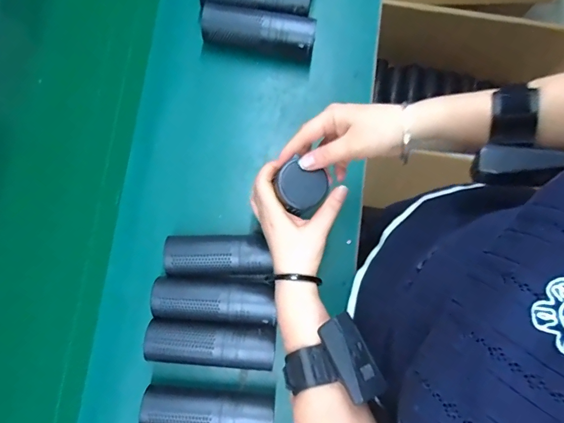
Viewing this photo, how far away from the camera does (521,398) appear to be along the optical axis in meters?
0.17

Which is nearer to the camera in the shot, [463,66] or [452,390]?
[452,390]

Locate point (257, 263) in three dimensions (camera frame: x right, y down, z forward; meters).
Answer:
(-0.032, 0.068, 0.500)

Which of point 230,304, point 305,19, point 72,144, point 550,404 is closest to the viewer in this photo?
point 550,404

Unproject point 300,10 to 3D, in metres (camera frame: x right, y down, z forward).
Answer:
(0.026, -0.290, 0.570)

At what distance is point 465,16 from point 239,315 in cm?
101.4

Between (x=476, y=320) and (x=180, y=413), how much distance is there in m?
0.40

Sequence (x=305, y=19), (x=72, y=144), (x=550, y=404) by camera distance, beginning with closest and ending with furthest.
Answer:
(x=550, y=404) → (x=305, y=19) → (x=72, y=144)

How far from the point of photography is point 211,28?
57.5 cm

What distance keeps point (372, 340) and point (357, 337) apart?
0.04 meters

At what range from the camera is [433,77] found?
4.256 ft

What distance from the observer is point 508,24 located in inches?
41.93

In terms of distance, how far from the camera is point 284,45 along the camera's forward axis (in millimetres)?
579

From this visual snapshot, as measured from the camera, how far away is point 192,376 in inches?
20.77

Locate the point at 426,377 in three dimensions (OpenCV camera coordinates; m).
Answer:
(0.076, 0.088, 0.205)

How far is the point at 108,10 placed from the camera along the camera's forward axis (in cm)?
65.7

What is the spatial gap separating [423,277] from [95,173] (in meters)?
0.55

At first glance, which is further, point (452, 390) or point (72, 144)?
point (72, 144)

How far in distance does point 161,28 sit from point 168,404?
55.5 cm

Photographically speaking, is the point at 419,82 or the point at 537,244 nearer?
the point at 537,244

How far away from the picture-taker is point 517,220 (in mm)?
225

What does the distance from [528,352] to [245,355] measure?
0.36 m

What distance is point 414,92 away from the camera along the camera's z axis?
1276 millimetres
